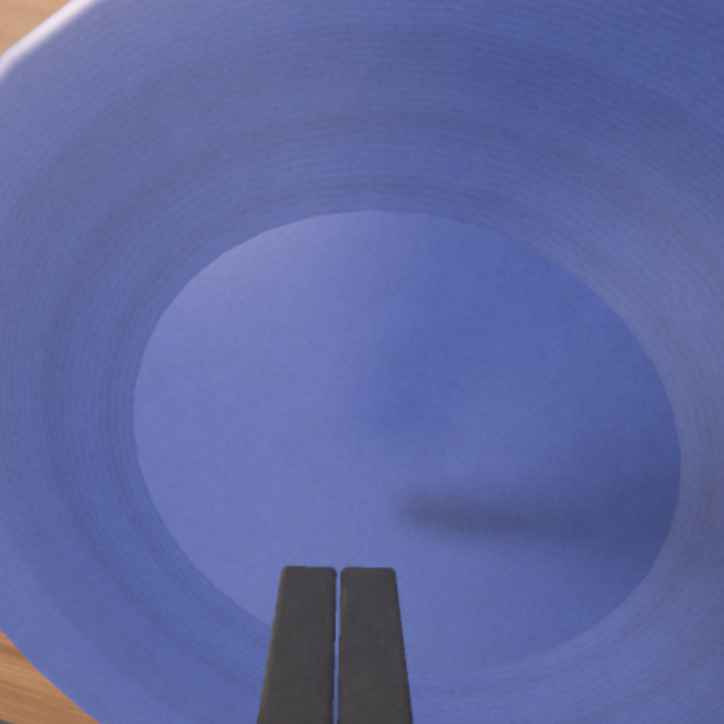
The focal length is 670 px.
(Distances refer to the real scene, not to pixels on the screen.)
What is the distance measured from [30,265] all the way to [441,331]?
0.289 feet

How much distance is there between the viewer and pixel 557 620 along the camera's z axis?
6.80 inches

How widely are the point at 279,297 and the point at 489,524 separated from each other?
74 mm

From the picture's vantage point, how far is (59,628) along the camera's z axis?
0.614ft

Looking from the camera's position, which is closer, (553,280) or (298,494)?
(553,280)

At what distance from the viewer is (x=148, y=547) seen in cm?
18.6

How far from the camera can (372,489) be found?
6.51 inches

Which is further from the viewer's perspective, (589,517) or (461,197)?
(589,517)

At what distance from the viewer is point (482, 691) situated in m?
0.187

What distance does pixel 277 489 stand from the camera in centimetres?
17.1

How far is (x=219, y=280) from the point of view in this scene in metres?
0.147

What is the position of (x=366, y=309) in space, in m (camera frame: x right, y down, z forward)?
(0.001, -0.011, 0.144)

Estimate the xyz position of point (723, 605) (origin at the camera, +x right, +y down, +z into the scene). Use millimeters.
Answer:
(82, 55, 154)

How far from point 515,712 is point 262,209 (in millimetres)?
148

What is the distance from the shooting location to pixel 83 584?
186 millimetres

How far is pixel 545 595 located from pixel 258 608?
7.9cm

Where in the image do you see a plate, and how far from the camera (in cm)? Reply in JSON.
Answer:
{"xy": [380, 336], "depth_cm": 14.6}
